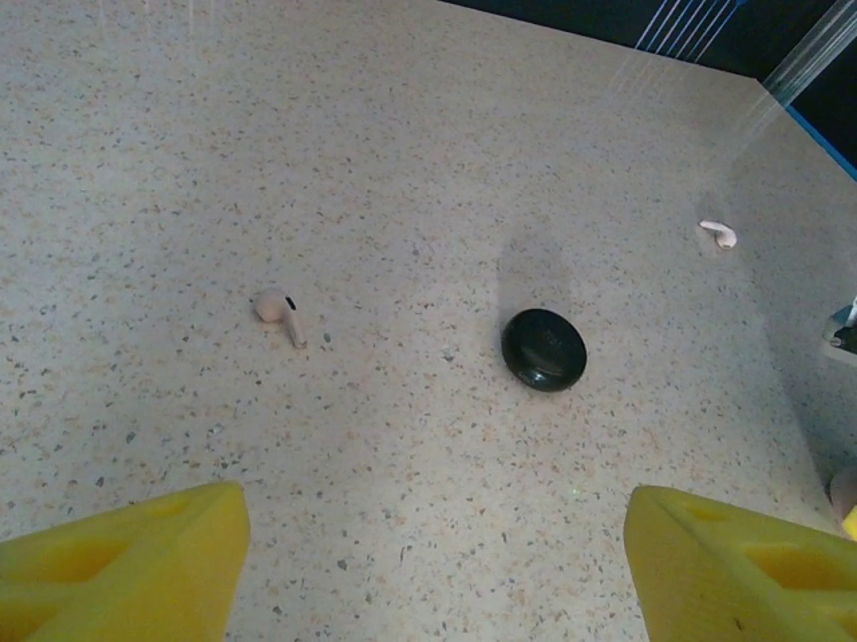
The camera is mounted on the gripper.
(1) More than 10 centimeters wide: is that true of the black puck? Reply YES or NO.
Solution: NO
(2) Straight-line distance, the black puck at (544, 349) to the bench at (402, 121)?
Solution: roughly 21.7 centimeters
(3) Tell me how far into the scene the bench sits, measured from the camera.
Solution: roughly 39.1 centimeters
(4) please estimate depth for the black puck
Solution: roughly 27.7 centimeters
